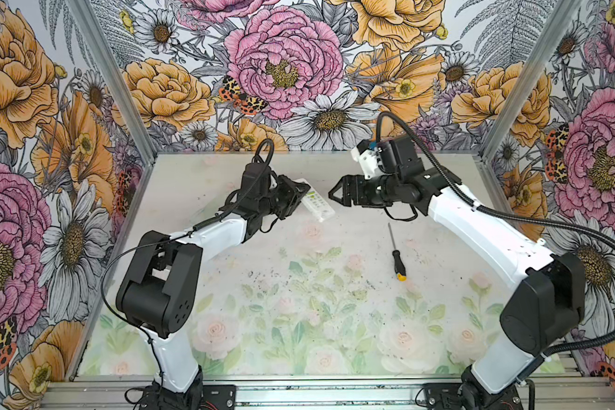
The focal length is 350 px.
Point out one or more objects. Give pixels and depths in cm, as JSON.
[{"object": "black yellow screwdriver", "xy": [400, 270], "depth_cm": 94.0}, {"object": "aluminium front rail", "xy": [257, 405], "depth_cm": 76.7}]
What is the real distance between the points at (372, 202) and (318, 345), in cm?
37.0
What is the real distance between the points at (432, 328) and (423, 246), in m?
0.225
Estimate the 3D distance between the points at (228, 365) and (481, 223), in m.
0.630
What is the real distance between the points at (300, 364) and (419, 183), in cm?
51.1
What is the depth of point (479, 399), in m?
0.661
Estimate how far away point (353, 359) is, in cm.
82.0
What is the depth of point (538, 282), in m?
0.448
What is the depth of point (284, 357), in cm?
81.7
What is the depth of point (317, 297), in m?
0.908
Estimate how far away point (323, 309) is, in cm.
89.1
